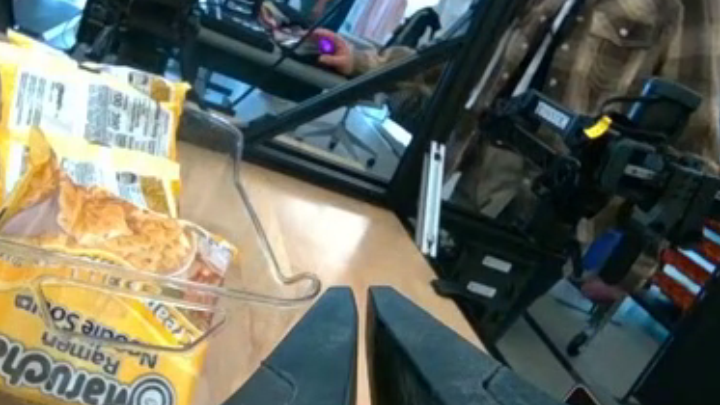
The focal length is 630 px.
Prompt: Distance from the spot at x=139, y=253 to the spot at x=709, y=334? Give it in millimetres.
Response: 2897 millimeters

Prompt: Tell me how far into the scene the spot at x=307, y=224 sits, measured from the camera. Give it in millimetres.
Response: 650 millimeters

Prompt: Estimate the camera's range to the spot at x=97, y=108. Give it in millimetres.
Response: 375 millimeters

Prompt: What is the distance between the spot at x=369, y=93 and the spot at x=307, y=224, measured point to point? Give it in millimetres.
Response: 198 millimeters

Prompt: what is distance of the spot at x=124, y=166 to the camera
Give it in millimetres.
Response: 371 millimeters

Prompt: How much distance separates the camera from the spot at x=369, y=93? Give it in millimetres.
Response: 757 millimeters

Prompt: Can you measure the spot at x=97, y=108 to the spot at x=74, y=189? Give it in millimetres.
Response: 100 millimeters

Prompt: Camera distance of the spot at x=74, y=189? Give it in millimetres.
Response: 293 millimeters

